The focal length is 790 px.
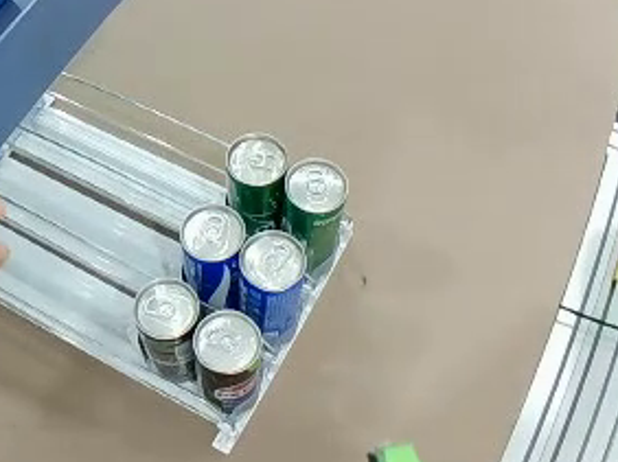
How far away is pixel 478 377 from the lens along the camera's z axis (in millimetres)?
725

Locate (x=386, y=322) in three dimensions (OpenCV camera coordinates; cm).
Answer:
(7.5, 8.6, 74.3)

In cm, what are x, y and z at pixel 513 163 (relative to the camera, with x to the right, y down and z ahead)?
(22.5, -7.2, 84.1)

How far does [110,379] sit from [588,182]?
54.6 cm

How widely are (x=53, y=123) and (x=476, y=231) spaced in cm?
45.9

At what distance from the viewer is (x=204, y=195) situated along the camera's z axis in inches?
30.81

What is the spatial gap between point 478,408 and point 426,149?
281 mm

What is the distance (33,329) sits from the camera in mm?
704

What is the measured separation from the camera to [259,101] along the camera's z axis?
84.9 centimetres

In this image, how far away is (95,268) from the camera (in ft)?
2.41

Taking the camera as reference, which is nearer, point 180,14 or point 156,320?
point 156,320

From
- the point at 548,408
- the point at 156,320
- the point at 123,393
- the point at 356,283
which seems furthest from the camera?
the point at 548,408

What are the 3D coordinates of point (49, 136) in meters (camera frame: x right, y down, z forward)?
(-0.273, -0.101, 0.800)

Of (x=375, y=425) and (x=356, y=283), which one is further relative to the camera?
(x=356, y=283)

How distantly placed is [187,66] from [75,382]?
1.240 ft

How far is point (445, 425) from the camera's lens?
70.0cm

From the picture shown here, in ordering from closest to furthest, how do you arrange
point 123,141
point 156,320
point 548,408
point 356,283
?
point 156,320, point 356,283, point 123,141, point 548,408

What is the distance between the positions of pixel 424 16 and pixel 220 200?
0.36 m

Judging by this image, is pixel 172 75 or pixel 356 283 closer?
pixel 356 283

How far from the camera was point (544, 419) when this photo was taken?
85.5 centimetres

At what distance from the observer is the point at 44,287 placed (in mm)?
720

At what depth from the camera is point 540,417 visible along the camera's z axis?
85.6 centimetres

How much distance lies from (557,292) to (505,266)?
0.201 ft
